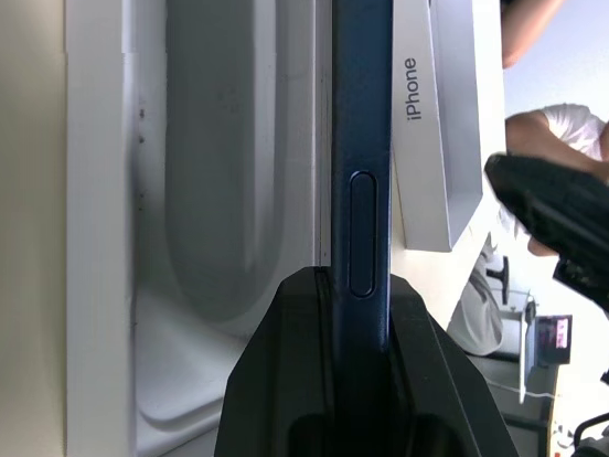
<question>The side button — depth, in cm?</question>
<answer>6.4</answer>
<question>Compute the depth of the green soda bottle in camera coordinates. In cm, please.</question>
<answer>no green soda bottle in view</answer>
